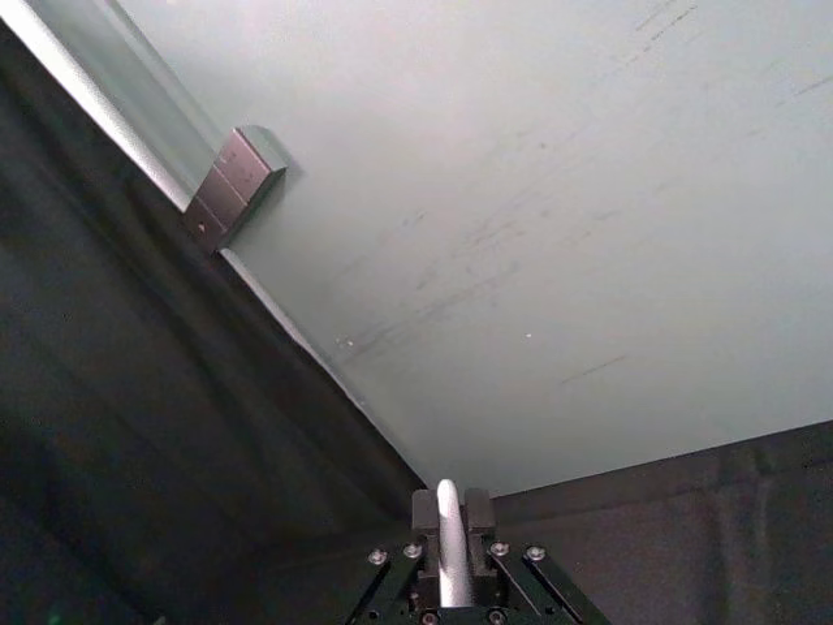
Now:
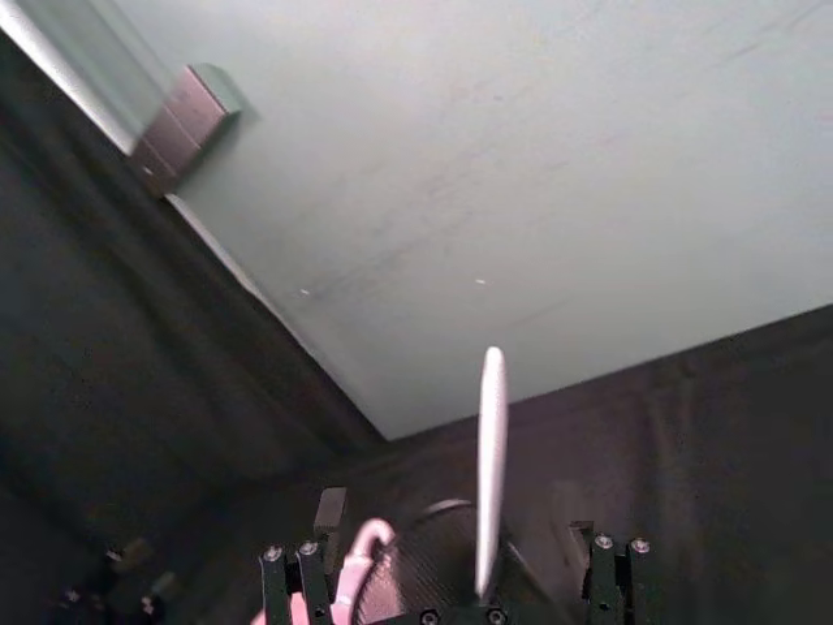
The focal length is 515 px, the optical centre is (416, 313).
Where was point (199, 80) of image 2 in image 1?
[246, 140]
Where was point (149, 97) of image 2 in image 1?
[202, 159]
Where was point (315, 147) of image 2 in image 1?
[357, 200]
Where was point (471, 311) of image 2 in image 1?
[521, 366]
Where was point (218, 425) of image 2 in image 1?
[263, 478]
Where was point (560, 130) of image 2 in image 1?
[611, 177]
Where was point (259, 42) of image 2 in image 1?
[302, 101]
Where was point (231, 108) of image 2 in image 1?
[275, 166]
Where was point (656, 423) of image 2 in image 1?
[725, 535]
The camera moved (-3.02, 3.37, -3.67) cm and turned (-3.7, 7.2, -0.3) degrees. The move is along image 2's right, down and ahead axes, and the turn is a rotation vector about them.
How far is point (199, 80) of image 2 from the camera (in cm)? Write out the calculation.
Same point in image 1: (246, 140)
Lens distortion: small
Without the rotation = (246, 140) rotated by (3.7, -7.2, 0.3) degrees = (166, 91)
Shift in x = 166 - 199 = -33 px
Pixels from centre = 166 - 416 = -250 px
Depth = (focal length · move right - pixels from centre · move ahead) / shift = (515 · (-3.02) - (-250) · (-3.67)) / (-33) = (-1555.3 - 917.5) / (-33) = -2472.8 / (-33) = 74.9 cm
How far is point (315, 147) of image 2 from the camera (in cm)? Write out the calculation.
Same point in image 1: (357, 200)
Lens distortion: small
Without the rotation = (357, 200) rotated by (3.7, -7.2, 0.3) degrees = (289, 161)
Shift in x = 289 - 315 = -26 px
Pixels from centre = 289 - 416 = -127 px
Depth = (focal length · move right - pixels from centre · move ahead) / shift = (515 · (-3.02) - (-127) · (-3.67)) / (-26) = (-1555.3 - 466.09) / (-26) = -2021.39 / (-26) = 77.7 cm
